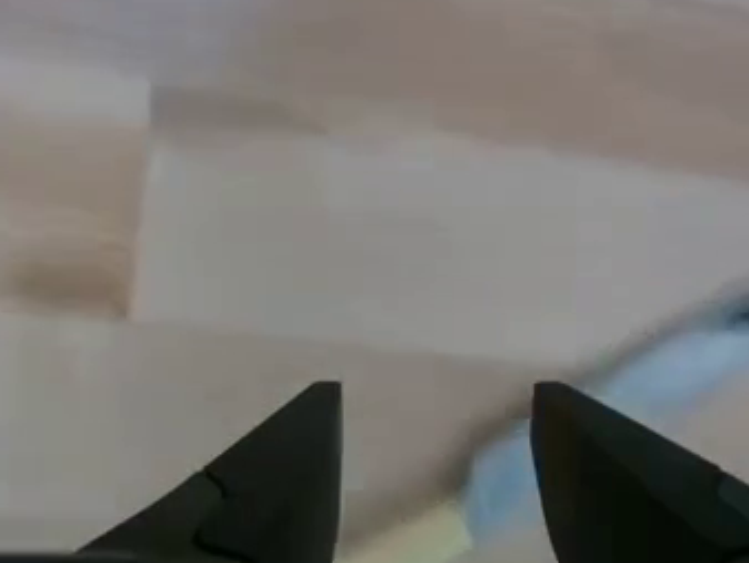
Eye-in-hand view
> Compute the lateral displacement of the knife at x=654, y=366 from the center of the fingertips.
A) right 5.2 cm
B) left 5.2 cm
A)
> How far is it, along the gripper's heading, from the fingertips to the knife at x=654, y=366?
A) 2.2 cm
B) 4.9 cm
B)
